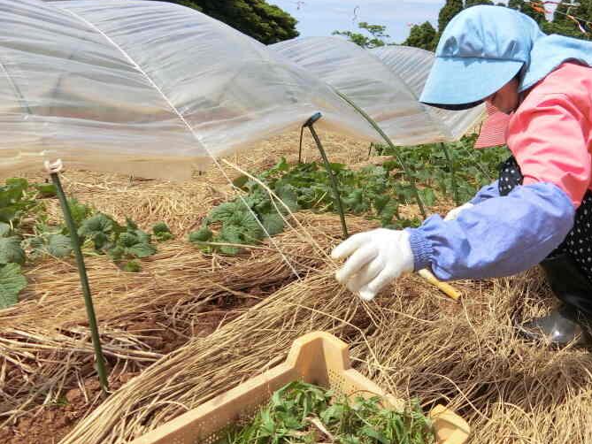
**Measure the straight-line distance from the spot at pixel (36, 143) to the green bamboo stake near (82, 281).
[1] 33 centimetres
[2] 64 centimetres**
1

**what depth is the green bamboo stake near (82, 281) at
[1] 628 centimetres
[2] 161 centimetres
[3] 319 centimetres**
2

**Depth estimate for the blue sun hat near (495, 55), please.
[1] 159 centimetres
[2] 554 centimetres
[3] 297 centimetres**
1

